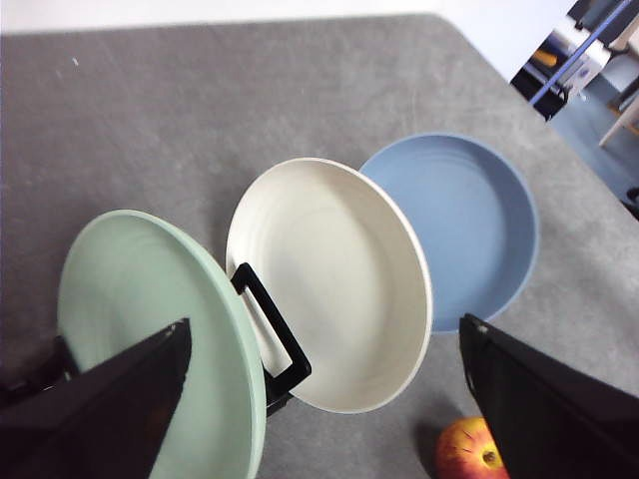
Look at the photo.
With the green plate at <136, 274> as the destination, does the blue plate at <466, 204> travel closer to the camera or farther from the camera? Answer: Closer
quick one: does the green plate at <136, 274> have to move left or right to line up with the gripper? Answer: Right
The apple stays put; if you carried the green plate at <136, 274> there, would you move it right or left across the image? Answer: Right
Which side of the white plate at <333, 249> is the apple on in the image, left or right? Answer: Right
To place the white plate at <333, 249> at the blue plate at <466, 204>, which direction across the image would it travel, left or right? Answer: Right
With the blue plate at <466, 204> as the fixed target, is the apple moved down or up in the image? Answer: Up
